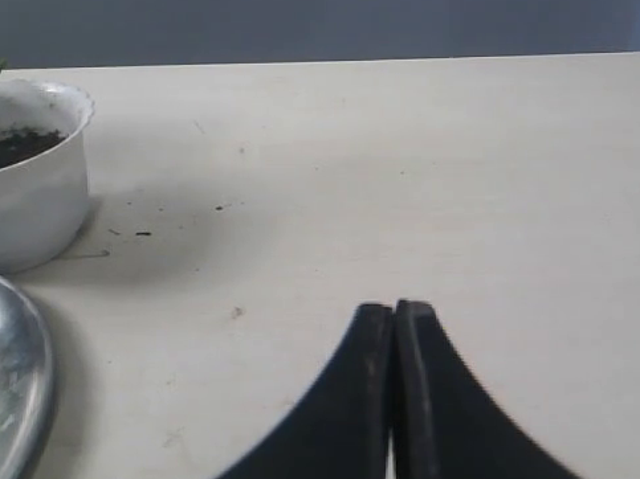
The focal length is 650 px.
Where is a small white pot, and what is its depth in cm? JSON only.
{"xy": [33, 203], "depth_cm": 36.7}
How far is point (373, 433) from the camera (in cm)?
7.6
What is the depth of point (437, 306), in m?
0.38
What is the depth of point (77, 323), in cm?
36.7
